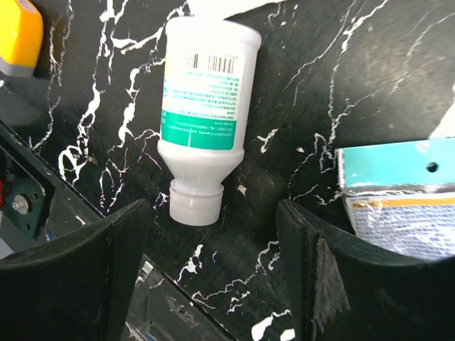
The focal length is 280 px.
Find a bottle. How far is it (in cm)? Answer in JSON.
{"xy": [210, 52], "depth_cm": 11.8}
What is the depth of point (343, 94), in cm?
13.8
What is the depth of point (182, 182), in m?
0.147
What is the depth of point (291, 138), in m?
0.153
